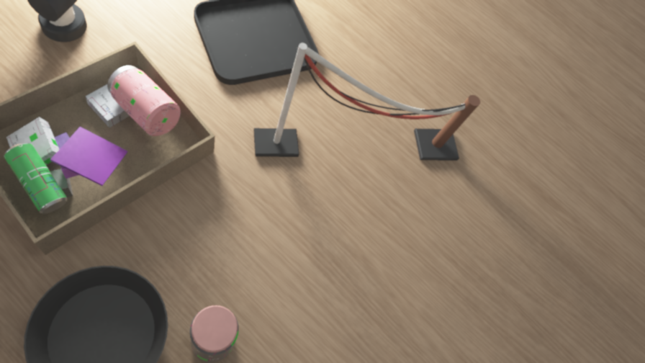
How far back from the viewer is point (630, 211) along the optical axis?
1347 millimetres

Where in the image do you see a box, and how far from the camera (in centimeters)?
[106, 106], 110.3 centimeters

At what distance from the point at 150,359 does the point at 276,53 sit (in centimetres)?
79.1

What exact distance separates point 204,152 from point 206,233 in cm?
18.3

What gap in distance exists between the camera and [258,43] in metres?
1.307

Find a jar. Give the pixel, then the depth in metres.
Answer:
(143,101), 1.021 metres

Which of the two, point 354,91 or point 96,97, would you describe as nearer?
point 96,97

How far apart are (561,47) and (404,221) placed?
848 mm

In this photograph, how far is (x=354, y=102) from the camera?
106.1 centimetres

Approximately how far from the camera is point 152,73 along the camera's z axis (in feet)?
3.799

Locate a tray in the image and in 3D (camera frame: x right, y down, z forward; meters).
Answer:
(251, 38), at (-0.186, -0.374, 1.309)

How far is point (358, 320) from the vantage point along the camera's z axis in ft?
3.471

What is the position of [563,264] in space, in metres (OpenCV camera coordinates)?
(0.592, 0.204, 1.229)

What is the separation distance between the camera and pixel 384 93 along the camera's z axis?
133.4cm

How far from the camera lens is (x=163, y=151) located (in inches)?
44.11

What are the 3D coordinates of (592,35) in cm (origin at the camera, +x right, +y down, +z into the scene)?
(87.5, -47.3, 162.3)

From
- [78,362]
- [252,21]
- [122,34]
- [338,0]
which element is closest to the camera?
[78,362]

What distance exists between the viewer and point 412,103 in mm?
1339

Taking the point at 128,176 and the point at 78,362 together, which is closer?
the point at 78,362

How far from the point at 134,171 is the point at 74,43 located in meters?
0.373
